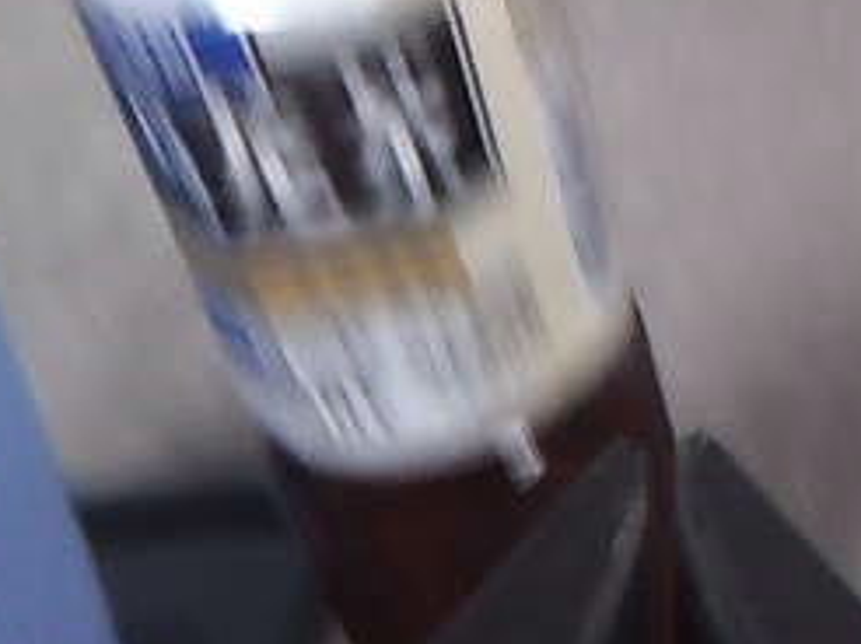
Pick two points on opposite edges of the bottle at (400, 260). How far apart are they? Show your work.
True size ~ 5.3 cm
Endpoints: (208, 311), (597, 208)
Apparent size = sqrt((597 - 208)**2 + (311 - 208)**2) = 402 px
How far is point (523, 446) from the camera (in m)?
0.209
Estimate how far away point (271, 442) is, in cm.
21.2
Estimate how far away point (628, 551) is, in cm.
10.2
